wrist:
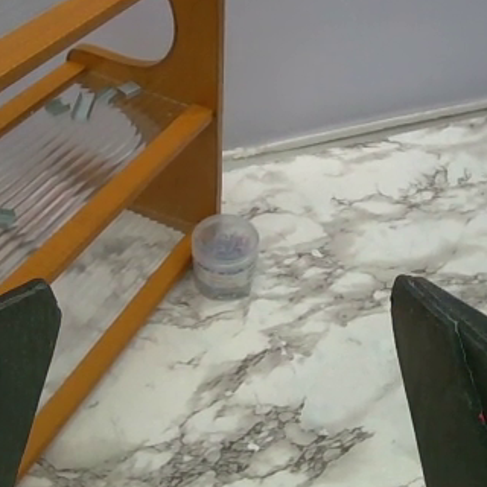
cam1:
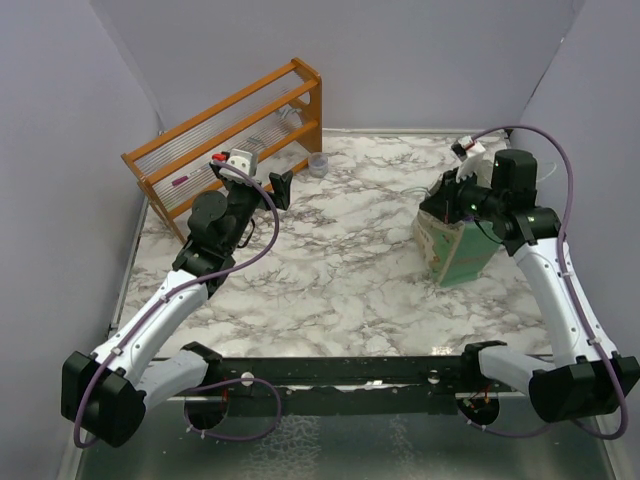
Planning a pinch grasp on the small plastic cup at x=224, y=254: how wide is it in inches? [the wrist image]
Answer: 2.2in.
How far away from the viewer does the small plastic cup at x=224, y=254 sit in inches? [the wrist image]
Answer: 19.9in.
